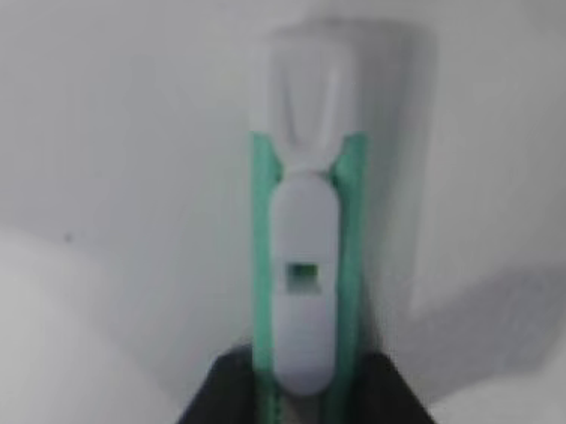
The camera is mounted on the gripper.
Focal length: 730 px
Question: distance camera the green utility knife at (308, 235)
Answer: 3.9 in.

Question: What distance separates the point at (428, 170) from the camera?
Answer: 4.3 in.

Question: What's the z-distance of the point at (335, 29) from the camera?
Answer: 4.0 in.

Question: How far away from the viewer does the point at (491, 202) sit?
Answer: 4.3 in.

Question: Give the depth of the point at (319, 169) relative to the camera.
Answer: 3.9 in.

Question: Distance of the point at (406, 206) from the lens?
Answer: 4.4 in.

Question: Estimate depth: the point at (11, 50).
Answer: 4.1 in.

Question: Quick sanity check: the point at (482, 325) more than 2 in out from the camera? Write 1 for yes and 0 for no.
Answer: 1

